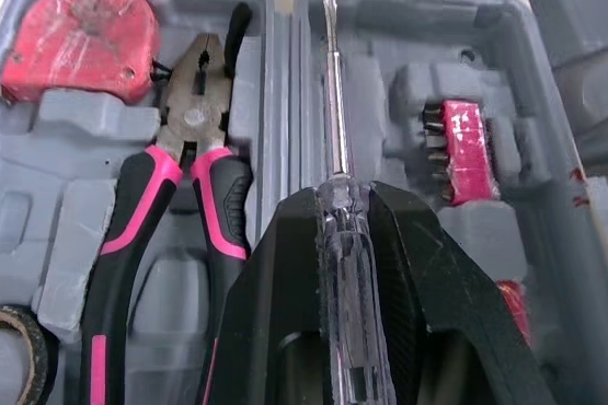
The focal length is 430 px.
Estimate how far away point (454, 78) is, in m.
0.187
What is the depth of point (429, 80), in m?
0.185
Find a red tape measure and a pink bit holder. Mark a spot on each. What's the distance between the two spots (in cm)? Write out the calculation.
Red tape measure: at (78, 42), depth ≈ 17.9 cm
Pink bit holder: at (467, 151), depth ≈ 17.4 cm
Offset across the image ≈ 16.7 cm
Depth offset = 17.9 − 17.4 = 0.5 cm
Total distance = √(offset across the image² + depth offset²) = √(16.7² + 0.5²) = 16.7 cm
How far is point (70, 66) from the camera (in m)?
0.171
